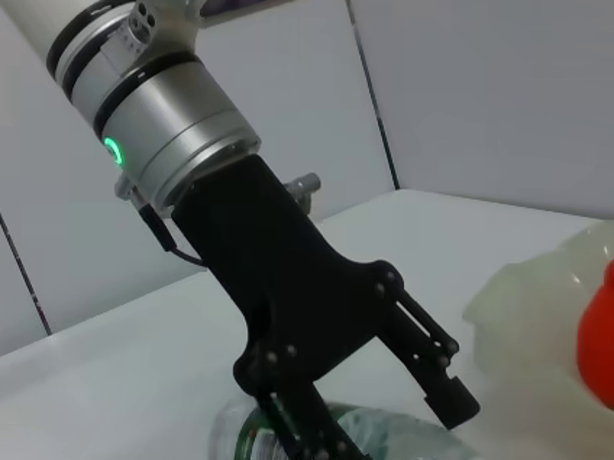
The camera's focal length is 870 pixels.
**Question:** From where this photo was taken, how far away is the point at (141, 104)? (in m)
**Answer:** 0.353

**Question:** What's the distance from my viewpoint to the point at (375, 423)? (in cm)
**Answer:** 38.8

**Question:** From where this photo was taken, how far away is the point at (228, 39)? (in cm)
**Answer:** 87.1

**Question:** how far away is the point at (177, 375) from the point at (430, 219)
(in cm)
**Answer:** 31.1

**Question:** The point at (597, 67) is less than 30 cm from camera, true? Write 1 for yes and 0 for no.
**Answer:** 0

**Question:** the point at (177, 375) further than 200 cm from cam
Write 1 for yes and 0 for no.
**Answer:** 0

